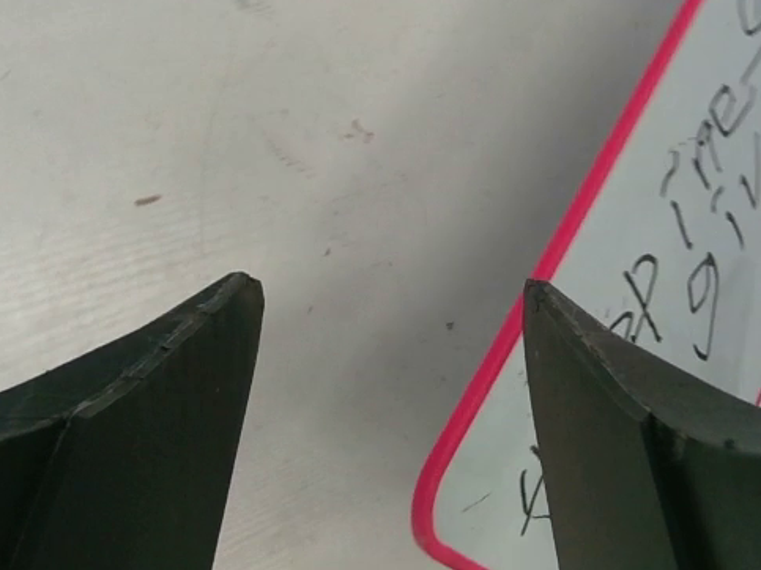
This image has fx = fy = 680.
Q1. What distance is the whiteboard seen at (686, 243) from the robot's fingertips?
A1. 21.5 cm

